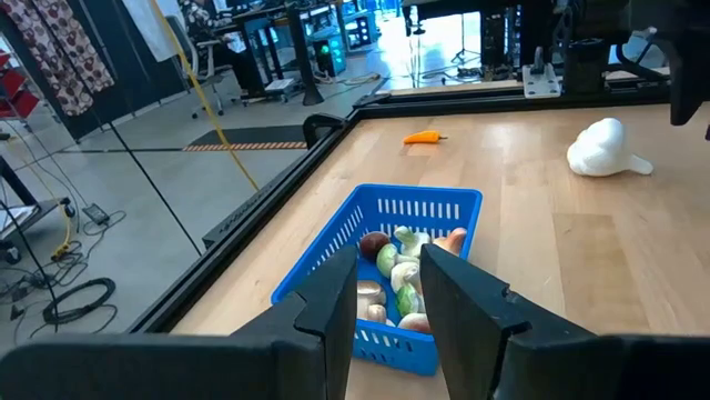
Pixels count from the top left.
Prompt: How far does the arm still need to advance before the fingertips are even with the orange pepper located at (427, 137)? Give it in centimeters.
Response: Around 43.2 centimeters forward.

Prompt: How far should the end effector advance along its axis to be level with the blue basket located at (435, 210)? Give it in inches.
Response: That'd be 7.8 inches.

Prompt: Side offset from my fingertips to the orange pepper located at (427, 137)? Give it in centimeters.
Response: I'd say 9.0 centimeters to the right.

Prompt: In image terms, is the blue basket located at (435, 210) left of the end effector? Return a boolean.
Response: false

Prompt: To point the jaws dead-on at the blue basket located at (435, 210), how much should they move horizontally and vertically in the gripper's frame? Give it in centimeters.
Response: The gripper should go 5.7 centimeters to the right and 5.8 centimeters down.

